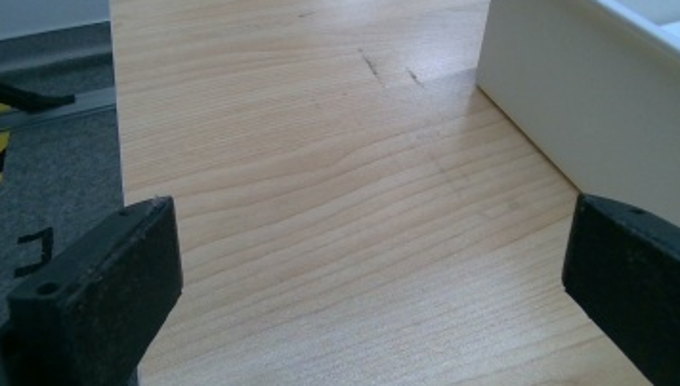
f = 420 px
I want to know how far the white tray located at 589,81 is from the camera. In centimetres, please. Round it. 18
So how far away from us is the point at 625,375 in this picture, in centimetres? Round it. 15
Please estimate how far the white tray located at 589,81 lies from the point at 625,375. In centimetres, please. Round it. 12
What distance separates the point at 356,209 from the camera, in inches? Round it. 8
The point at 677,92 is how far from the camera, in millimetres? 144
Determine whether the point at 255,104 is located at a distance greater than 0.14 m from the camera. yes
